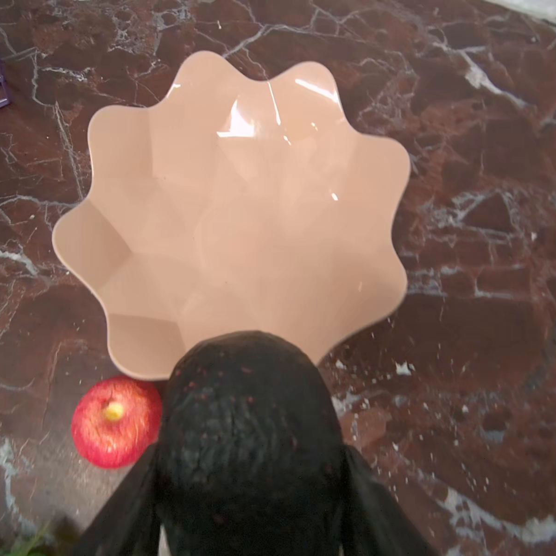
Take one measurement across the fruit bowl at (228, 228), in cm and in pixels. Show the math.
Physical span ≈ 24.7 cm
Edge pixels: (54, 229), (403, 190)
Span in the image = sqrt((403 - 54)^2 + (229 - 190)^2) = 351 px
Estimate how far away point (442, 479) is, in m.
0.231
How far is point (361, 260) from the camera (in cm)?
22.9
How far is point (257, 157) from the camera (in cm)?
28.8
